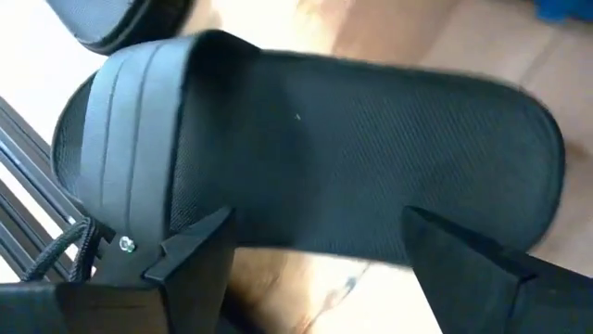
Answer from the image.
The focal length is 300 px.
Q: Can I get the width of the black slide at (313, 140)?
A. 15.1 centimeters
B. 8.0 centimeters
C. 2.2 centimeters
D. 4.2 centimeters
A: B
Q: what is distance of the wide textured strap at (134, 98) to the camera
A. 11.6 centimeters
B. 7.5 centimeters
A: A
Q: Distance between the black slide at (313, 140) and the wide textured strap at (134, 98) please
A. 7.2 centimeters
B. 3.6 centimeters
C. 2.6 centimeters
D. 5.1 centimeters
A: A
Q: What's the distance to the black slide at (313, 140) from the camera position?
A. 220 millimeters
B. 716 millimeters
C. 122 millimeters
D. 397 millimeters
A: C
